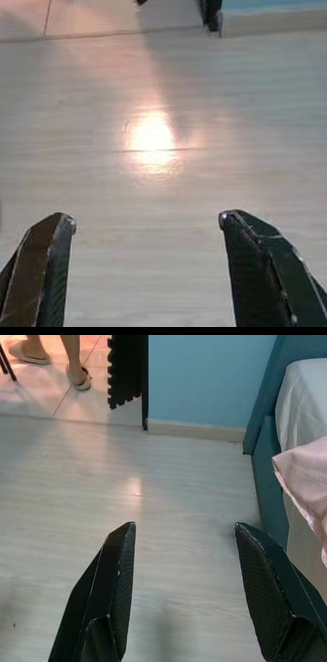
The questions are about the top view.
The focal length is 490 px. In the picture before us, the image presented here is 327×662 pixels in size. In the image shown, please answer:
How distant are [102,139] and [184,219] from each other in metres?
0.25

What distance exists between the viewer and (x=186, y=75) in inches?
44.86

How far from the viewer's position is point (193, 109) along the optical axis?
3.536ft

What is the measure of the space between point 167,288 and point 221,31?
2.131 feet

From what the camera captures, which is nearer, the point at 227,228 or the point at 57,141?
the point at 227,228

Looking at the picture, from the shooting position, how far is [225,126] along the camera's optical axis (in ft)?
3.43

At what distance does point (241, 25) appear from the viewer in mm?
1190

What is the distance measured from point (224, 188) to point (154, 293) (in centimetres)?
24.2

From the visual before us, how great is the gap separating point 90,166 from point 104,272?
9.03 inches

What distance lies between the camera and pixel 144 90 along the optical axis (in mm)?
1117

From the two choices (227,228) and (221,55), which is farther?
(221,55)

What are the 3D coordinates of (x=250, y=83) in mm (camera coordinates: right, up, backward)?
(190, 176, -1118)

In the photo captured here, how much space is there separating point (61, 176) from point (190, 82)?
1.204 feet

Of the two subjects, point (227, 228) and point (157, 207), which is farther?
point (157, 207)

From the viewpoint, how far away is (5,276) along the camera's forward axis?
3.33 inches

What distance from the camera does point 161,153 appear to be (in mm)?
1012

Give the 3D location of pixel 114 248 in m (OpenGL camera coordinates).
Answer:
(-0.092, -0.156, -0.895)

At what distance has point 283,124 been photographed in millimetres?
1047

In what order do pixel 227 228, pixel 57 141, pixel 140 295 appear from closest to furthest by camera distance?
pixel 227 228, pixel 140 295, pixel 57 141

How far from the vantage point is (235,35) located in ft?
3.98

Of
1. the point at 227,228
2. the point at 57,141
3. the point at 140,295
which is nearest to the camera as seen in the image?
the point at 227,228

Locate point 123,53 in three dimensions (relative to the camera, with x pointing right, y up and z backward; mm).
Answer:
(-100, 268, -1192)

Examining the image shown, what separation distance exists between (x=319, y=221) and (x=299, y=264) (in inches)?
34.37
